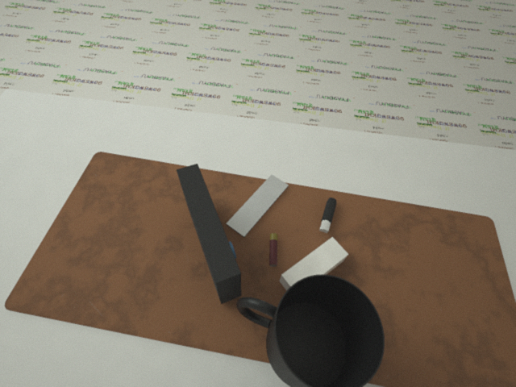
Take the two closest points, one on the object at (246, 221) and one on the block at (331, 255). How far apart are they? 0.076m.
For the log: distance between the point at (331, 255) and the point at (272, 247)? 0.077m.
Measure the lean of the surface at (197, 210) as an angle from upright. 90 degrees.
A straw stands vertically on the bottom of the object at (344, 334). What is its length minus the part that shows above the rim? 0.107m.
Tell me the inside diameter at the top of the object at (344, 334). 0.090m.
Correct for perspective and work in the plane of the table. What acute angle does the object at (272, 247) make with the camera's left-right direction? 87 degrees.
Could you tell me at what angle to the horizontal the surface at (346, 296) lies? 90 degrees.
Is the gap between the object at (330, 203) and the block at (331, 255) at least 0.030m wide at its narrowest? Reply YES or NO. NO.
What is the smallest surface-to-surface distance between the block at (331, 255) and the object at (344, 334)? 0.004m.
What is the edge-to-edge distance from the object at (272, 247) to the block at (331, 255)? 0.016m.
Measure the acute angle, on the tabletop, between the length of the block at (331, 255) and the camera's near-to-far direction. 50 degrees.
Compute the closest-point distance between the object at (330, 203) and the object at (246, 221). 0.062m.
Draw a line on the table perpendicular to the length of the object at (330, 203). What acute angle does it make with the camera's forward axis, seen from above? 70 degrees.
